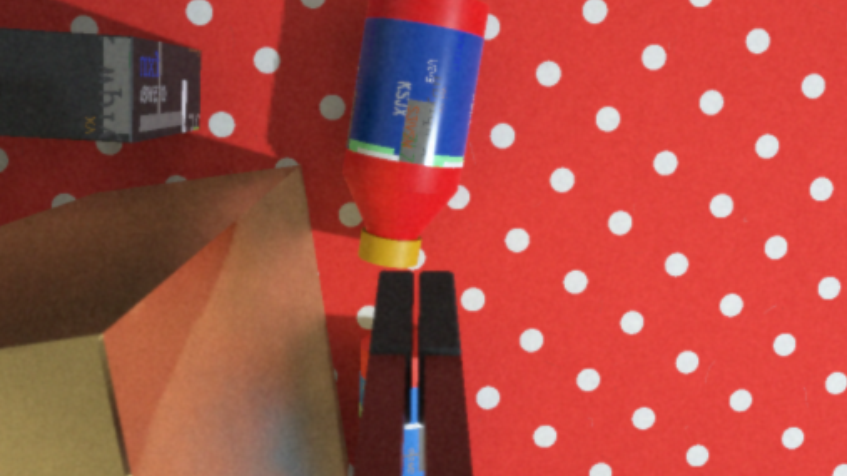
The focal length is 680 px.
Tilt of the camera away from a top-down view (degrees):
13
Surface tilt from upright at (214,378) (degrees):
0
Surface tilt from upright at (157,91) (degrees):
0
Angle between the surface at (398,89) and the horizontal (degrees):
17
